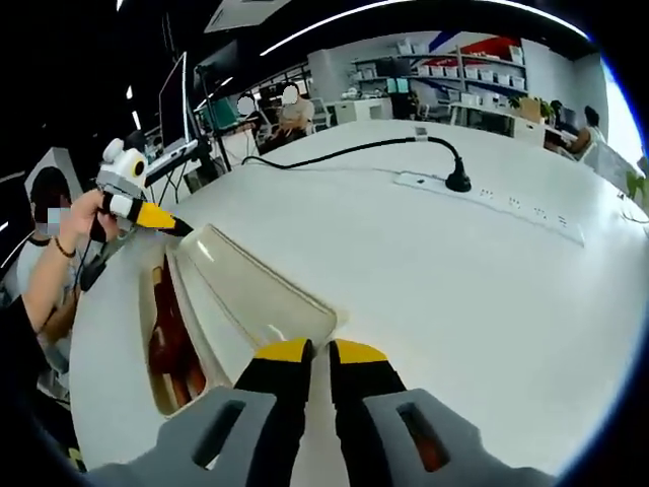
how far apart the spot at pixel (501,286) and the spot at pixel (339,175)
a) 84.3 centimetres b) 40.7 centimetres c) 58.6 centimetres d) 28.3 centimetres
d) 28.3 centimetres
Estimate the distance that separates the spot at pixel (369,363) and the spot at pixel (178,304).
a) 11.3 centimetres b) 7.0 centimetres c) 18.3 centimetres
c) 18.3 centimetres
Estimate the distance from the camera to the spot at pixel (473,365).
a) 18.0 centimetres b) 8.6 centimetres c) 4.1 centimetres
b) 8.6 centimetres
whether the spot at pixel (369,363) is farther from the viewer than the spot at pixel (339,175)
a) No b) Yes
a) No
